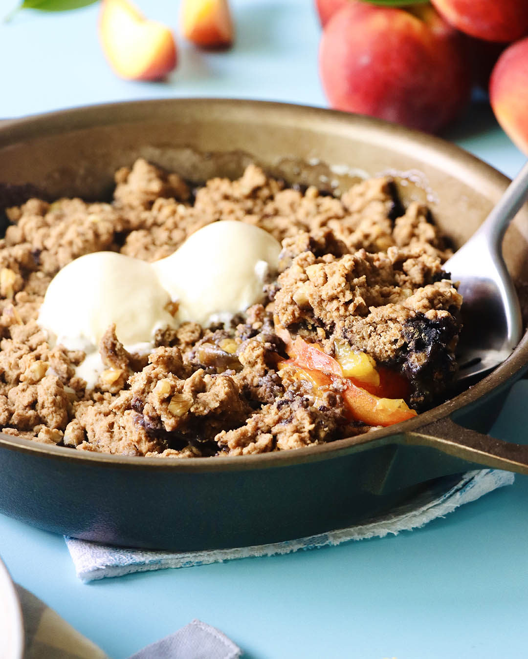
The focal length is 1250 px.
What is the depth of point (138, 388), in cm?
52.4
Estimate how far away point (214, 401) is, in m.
0.51
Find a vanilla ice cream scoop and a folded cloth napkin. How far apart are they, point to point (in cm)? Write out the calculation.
Vanilla ice cream scoop: at (104, 301), depth ≈ 57.8 cm
Folded cloth napkin: at (385, 525), depth ≈ 52.9 cm
Gap in the image plane ≈ 15.8 cm
Depth gap = 57.8 − 52.9 = 4.9 cm
Distance = √(gap in the image plane² + depth gap²) = √(15.8² + 4.9²) = 16.5 cm
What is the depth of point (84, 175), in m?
0.69
